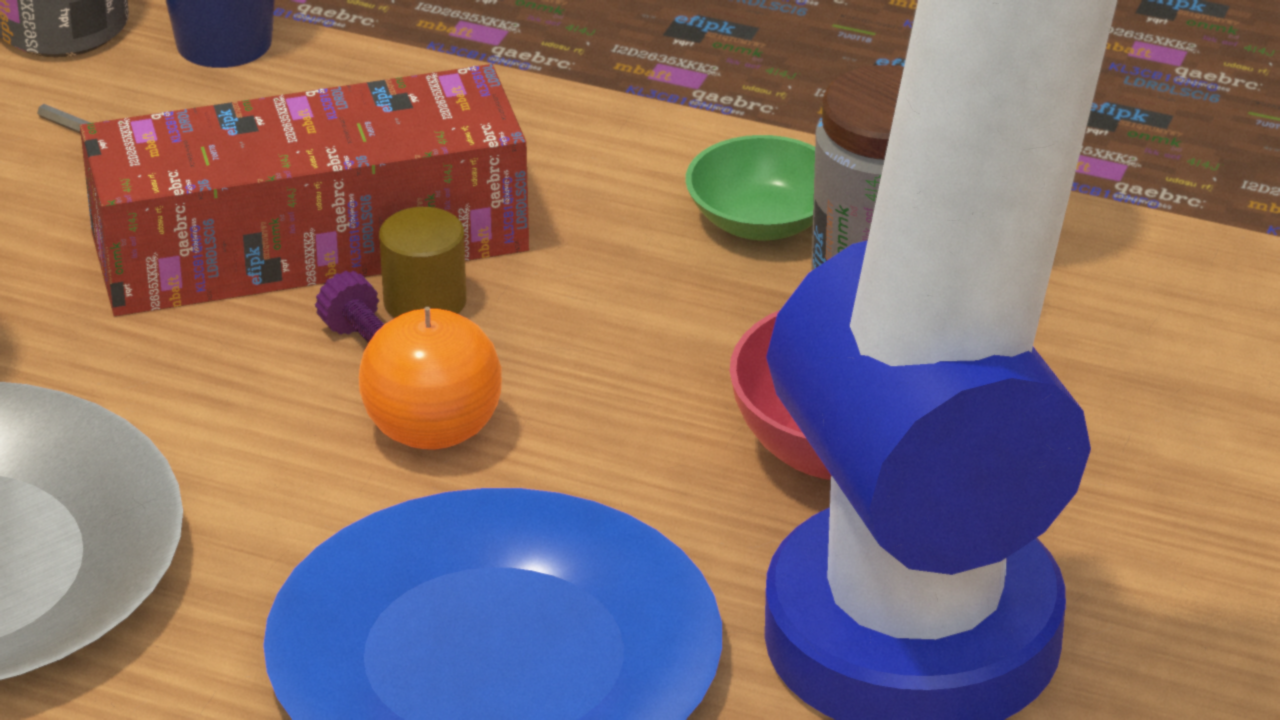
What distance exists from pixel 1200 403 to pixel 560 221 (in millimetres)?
336

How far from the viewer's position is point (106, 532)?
1.68m

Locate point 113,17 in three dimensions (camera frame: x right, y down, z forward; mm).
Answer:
(-280, -182, 1997)

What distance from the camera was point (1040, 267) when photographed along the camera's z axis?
1.48m

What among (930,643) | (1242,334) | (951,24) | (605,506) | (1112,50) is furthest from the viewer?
(1112,50)

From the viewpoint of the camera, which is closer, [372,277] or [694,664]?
[694,664]

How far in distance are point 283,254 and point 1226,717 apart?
1.705 ft

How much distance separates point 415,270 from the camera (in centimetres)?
178.9

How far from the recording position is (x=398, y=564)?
1657mm

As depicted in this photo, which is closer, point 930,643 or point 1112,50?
point 930,643

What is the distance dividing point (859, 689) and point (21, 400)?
0.43m

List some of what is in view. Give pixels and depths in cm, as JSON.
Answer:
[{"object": "bowl", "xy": [755, 185], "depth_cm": 189.4}, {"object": "plate", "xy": [494, 615], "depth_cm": 163.7}]

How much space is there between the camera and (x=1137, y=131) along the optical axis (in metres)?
3.61

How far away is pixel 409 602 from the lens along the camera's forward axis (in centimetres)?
164.4

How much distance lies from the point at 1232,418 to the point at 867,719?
281 mm

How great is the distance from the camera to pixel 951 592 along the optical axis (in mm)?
1565

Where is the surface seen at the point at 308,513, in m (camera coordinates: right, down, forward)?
(-0.150, 0.069, 1.699)

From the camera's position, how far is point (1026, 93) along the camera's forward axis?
1423mm
